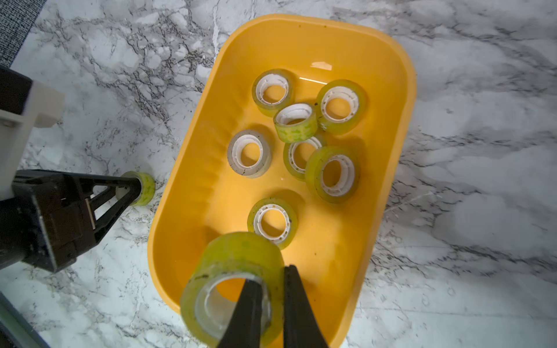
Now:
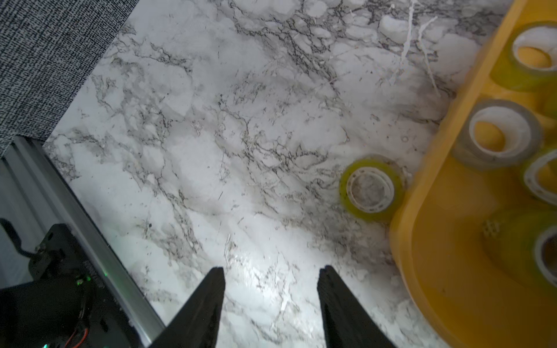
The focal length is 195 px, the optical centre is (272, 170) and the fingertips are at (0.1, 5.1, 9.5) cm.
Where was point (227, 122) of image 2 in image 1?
[92, 165]
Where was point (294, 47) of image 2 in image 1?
[139, 95]
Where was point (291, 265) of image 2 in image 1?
[142, 273]
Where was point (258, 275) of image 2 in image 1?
[120, 288]
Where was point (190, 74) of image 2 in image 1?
[61, 126]
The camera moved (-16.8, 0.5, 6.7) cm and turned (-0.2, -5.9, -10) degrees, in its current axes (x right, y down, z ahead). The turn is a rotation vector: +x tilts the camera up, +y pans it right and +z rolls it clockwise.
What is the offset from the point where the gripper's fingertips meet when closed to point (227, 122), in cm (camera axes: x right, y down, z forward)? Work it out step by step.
In image 1: (92, 165)
Lens distortion: small
Without the rotation = (92, 165) rotated by (0.2, 5.9, 10) degrees = (129, 138)
Shift in x = 129 - 227 = -98 px
Pixels from centre = 129 - 272 = -143 px
Depth = (focal length · move right - pixels from centre · move ahead) / shift = (195 · (-16.8) - (-143) · 6.7) / (-98) = (-3276 - (-958.1)) / (-98) = -2317.9 / (-98) = 23.7 cm
Right of the camera ≈ -5.4 cm
Down from the camera ≈ -5.4 cm
Offset = (right, down, depth) - fingertips = (-5.4, -5.4, 23.7) - (0.1, 5.1, 9.5) = (-5.5, -10.5, 14.2) cm
Between the fingers? no
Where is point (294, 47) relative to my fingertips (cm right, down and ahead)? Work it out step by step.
In image 1: (139, 95)
Lens distortion: small
Without the rotation = (139, 95) rotated by (0.2, 5.9, 10) degrees = (180, 80)
Shift in x = 180 - 294 = -114 px
Pixels from centre = 180 - 272 = -92 px
Depth = (focal length · move right - pixels from centre · move ahead) / shift = (195 · (-16.8) - (-92) · 6.7) / (-114) = (-3276 - (-616.4)) / (-114) = -2659.6 / (-114) = 23.3 cm
Right of the camera ≈ 2.7 cm
Down from the camera ≈ -13.7 cm
Offset = (right, down, depth) - fingertips = (2.7, -13.7, 23.3) - (0.1, 5.1, 9.5) = (2.6, -18.8, 13.8) cm
Between the fingers? no
